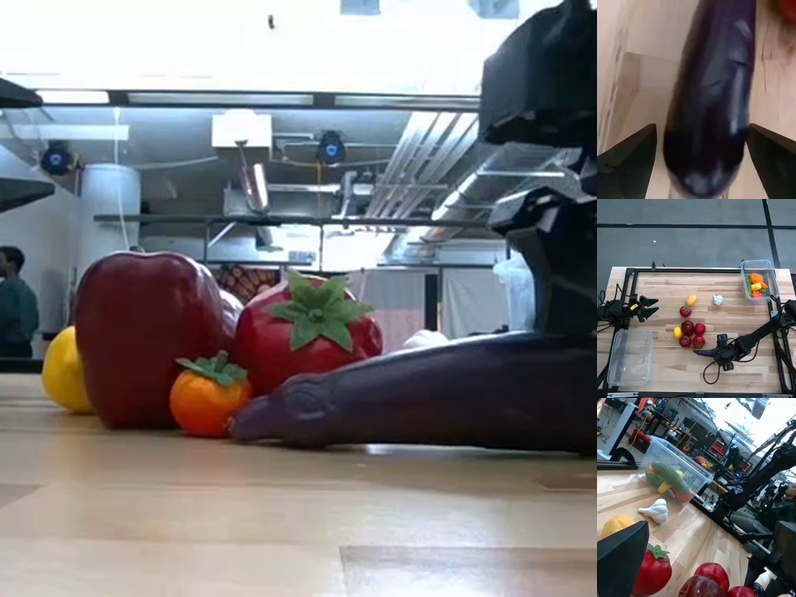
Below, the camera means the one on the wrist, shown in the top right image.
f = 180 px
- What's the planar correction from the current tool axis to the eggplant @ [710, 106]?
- 0.2 cm right, then 1.8 cm up
